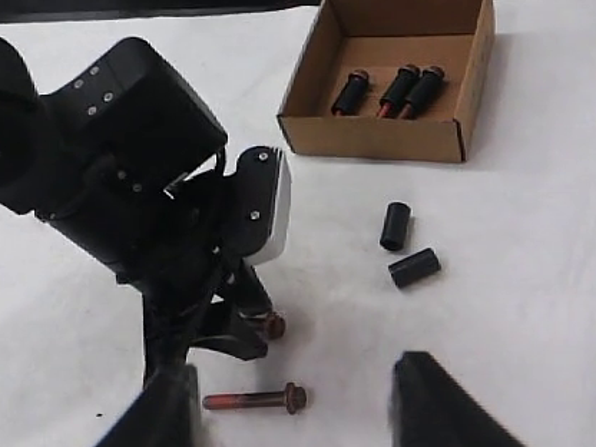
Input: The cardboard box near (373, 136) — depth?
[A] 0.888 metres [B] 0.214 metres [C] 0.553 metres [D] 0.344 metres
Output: C
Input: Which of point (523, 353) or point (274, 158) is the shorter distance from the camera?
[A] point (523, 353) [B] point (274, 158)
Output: B
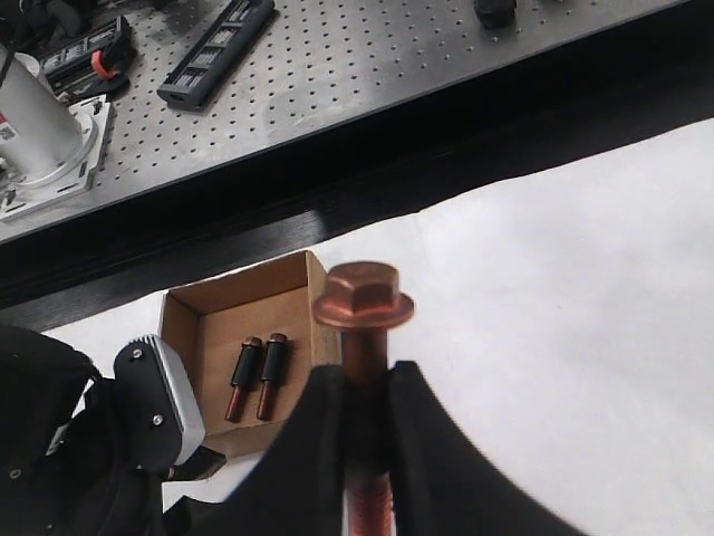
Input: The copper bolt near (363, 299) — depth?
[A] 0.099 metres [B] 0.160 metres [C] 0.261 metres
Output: A
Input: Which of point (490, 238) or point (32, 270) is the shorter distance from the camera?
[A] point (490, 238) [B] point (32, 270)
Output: A
